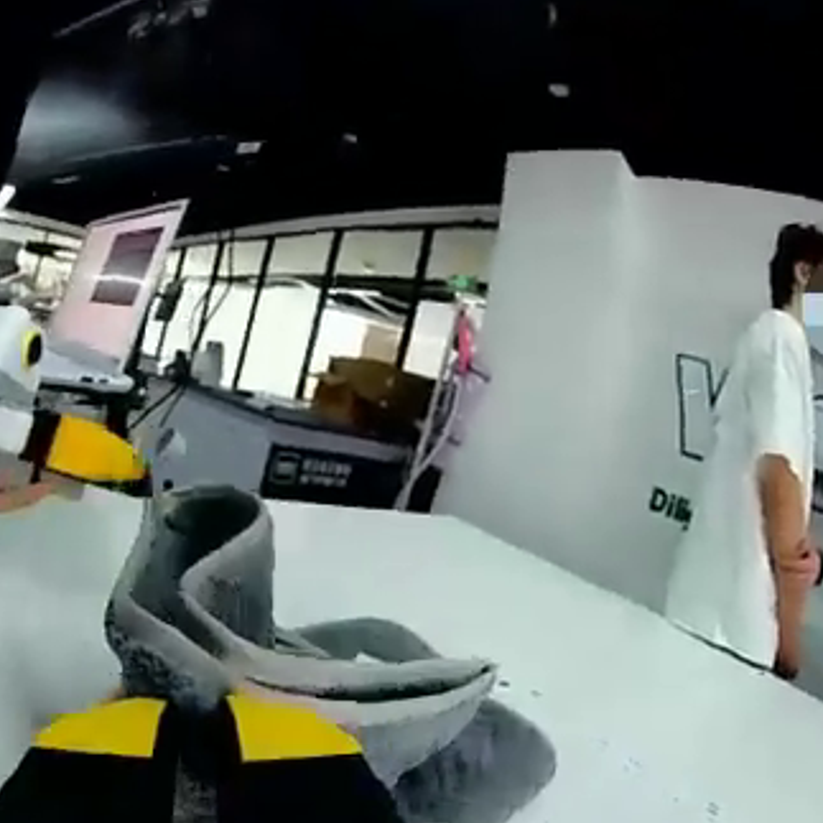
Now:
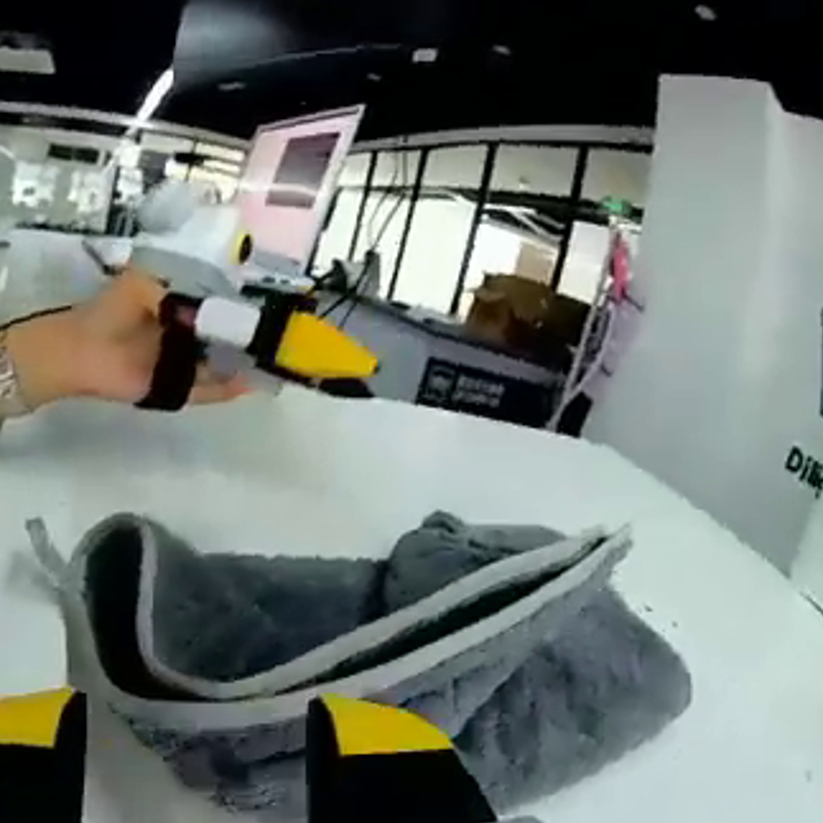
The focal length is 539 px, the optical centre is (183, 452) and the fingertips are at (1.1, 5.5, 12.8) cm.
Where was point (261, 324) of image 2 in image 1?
[33, 431]
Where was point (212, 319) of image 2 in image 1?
out of view
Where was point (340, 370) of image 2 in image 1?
[121, 473]
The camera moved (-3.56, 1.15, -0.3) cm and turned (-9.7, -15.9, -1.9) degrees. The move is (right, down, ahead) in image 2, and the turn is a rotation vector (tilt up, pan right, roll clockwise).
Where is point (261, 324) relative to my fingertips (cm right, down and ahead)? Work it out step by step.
Same point in image 1: (33, 431)
Lens distortion: too large to triangulate
Depth by eye ≈ 27.1 cm
Right of the camera ≈ 4.0 cm
Down from the camera ≈ -6.6 cm
From the fingertips = (right, down, depth) − fingertips = (4.0, -6.6, 27.1) − (1.1, 5.5, 12.8) = (2.9, -12.1, 14.3) cm
Between the fingers? no
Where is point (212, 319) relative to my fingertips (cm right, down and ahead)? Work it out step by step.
Same point in image 1: out of view, so can't triangulate
Depth by eye ≈ 28.1 cm
Right of the camera ≈ 1.5 cm
Down from the camera ≈ -7.1 cm
From the fingertips = (right, down, depth) − fingertips = (1.5, -7.1, 28.1) − (1.1, 5.5, 12.8) = (0.4, -12.6, 15.3) cm
Between the fingers? no
